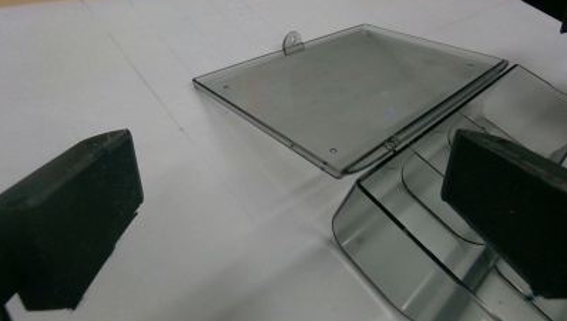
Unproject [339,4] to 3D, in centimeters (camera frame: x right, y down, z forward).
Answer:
(5.8, -16.0, 31.9)

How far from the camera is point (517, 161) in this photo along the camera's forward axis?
6.7cm

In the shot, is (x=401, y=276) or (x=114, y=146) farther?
(x=401, y=276)

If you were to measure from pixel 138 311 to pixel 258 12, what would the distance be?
0.250 metres

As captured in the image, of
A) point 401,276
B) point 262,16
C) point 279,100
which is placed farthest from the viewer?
point 262,16

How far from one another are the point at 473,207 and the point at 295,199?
3.95 inches

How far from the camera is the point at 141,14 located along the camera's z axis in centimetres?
23.7

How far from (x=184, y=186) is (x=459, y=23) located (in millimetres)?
365

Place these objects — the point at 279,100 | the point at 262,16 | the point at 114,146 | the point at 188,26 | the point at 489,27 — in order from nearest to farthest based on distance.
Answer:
the point at 114,146 < the point at 279,100 < the point at 188,26 < the point at 262,16 < the point at 489,27

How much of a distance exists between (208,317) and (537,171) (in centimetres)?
12.0

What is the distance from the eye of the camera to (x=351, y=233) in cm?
14.3

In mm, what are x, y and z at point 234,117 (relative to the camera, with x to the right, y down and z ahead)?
(-31, -27, 194)

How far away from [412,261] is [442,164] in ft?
0.356

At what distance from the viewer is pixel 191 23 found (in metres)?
0.245

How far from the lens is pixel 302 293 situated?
139 mm

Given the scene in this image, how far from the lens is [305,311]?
135 millimetres

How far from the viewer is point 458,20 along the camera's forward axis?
0.363 m

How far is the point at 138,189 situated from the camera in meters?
0.080

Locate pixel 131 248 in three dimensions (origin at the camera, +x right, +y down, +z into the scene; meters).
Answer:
(-0.067, 0.039, 0.134)

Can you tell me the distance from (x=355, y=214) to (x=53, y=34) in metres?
0.226

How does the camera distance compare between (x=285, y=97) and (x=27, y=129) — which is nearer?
(x=27, y=129)

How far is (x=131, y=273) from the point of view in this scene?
5.05 inches

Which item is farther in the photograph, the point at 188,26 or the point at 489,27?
the point at 489,27
